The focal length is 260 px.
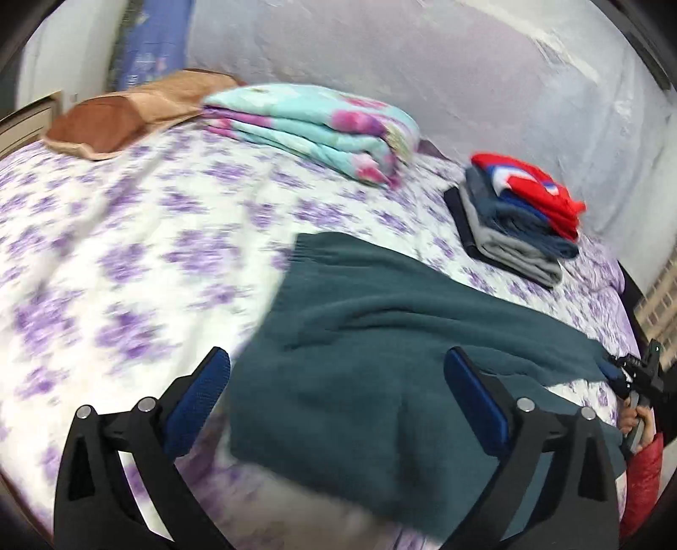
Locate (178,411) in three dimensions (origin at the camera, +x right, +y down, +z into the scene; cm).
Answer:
(-4.8, 4.1, 6.1)

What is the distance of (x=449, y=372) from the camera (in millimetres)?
102

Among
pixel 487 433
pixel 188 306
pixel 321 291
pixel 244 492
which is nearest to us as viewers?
pixel 487 433

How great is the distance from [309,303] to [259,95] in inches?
18.43

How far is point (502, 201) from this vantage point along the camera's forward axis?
1.132 ft

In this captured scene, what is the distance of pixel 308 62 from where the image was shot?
610mm

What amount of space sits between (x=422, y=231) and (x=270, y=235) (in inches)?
9.39

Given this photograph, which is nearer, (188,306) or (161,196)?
(188,306)

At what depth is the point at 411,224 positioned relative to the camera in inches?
14.02

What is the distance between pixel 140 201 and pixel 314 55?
729mm

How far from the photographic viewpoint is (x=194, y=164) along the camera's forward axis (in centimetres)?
30.5

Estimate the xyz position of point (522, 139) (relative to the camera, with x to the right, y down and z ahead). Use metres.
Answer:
(0.581, -0.431, 0.571)

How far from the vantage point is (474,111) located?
0.593 meters

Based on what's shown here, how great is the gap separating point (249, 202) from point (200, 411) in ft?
0.808

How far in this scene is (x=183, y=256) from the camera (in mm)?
190

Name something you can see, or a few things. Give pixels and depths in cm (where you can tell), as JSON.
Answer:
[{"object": "folded turquoise-and-pink blanket", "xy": [313, 126], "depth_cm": 40.7}, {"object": "brown pillow", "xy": [126, 114]}, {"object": "purple-flowered bed sheet", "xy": [126, 253], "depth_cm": 17.1}]

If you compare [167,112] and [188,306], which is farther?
[167,112]

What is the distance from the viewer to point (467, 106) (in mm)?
593
